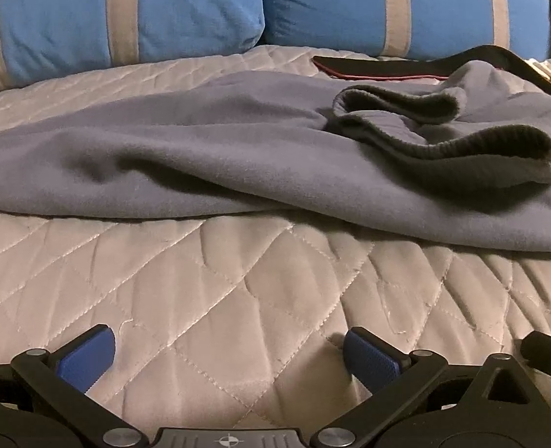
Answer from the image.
What's the distance to the spot at x=368, y=210 from the camera position? Report lengths in centimeters. -> 18.3 cm
Find the real distance, not the image one, between the spot at x=141, y=1 and the spot at x=207, y=21. Report lengths in centimeters. -> 9.7 cm
I'm trying to figure out how much farther back the spot at x=141, y=1 is than the spot at x=372, y=200. Any idea? Report lengths in centimeters. -> 22.2 cm
How far does the camera sit from the spot at x=267, y=177? Report lengths in centimeters. -> 20.3 cm
Camera-wise, the spot at x=457, y=392 or the spot at x=207, y=21, which is closer? -> the spot at x=457, y=392
Tell me if the spot at x=26, y=431 is nearer to the camera than 10 cm. True or false? -> true
how far away is the spot at x=368, y=210 from the spot at x=26, y=431
Report lengths in centimeters. -> 17.1 cm
